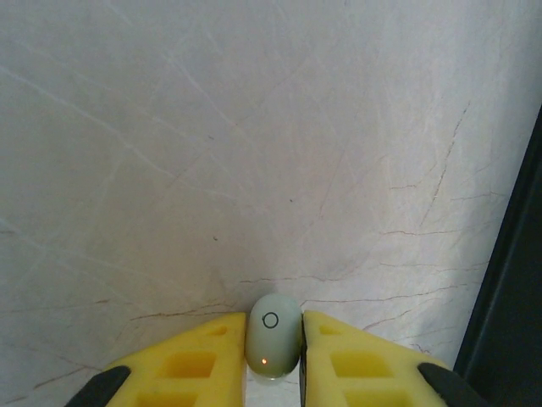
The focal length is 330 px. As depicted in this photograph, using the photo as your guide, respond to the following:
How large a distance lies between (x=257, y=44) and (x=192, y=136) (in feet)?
0.08

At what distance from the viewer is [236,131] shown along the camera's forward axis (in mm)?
77

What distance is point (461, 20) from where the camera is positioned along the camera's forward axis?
99 millimetres

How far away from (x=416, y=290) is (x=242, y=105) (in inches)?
4.11

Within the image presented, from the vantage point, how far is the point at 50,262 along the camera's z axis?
6.7cm

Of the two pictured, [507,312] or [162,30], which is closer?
[162,30]

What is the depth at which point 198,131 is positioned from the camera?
0.238 ft

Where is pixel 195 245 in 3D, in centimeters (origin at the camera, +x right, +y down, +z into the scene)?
(-1.7, 1.0, 8.1)

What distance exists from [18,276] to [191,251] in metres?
0.04

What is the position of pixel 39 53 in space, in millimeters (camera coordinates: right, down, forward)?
(-38, -25, 56)

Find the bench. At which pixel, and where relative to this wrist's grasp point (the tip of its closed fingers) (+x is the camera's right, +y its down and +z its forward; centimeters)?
(254, 127), offset (-0.4, -5.3, -1.4)

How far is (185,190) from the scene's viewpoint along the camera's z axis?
75mm

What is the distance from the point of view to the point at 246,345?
8.5 centimetres

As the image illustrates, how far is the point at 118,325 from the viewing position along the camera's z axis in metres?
0.08

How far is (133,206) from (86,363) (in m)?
0.04

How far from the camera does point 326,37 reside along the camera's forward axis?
0.262ft

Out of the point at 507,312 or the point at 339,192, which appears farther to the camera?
the point at 507,312

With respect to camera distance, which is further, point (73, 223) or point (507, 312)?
point (507, 312)
